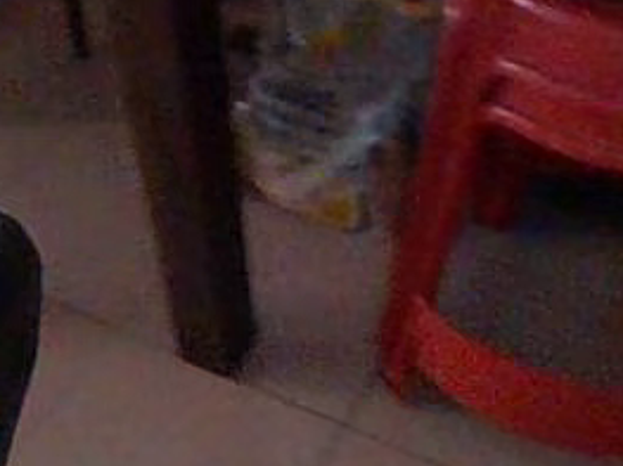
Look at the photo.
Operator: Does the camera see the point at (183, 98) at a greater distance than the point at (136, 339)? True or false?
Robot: false
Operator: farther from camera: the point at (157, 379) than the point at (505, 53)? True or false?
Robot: true
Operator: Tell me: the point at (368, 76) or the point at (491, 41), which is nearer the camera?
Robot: The point at (491, 41), by the look of it.
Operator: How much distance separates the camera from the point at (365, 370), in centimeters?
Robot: Approximately 100.9 cm.
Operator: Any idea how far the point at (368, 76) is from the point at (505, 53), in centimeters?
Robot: Around 34.1 cm.
